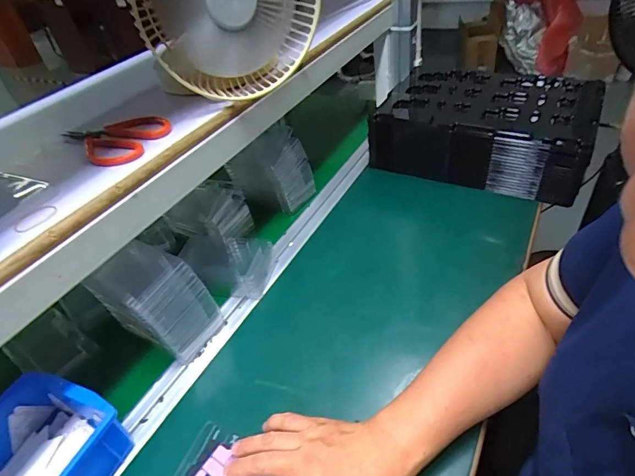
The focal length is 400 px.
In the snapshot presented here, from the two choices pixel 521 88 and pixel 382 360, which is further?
pixel 521 88

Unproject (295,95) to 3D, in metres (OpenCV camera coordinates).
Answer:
(-0.031, -0.202, 0.565)

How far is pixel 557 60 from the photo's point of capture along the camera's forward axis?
93.09 inches

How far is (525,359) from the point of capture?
368 mm

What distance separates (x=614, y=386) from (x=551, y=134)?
457mm

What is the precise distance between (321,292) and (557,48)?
2595mm

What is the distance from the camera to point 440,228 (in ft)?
2.04

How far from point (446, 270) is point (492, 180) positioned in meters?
0.19

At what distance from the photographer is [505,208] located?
0.62 metres

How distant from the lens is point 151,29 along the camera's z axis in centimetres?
41.7

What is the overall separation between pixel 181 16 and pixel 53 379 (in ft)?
1.30

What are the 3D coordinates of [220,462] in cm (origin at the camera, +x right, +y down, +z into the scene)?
(-9.2, 21.4, 38.1)

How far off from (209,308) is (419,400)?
267 mm

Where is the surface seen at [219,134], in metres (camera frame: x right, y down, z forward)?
(-0.111, -0.117, 0.454)

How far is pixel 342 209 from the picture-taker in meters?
0.67

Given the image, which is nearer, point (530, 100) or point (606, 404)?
point (606, 404)

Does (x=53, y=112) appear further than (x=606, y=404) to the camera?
Yes

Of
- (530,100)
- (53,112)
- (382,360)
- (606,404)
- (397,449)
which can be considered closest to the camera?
(606,404)

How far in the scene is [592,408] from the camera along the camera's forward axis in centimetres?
23.9

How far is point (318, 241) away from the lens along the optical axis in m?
0.61

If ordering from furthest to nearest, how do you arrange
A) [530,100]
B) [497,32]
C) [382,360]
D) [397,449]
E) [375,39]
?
[497,32]
[375,39]
[530,100]
[382,360]
[397,449]

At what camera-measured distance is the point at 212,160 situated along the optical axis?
0.46 meters

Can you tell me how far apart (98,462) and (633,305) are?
447mm
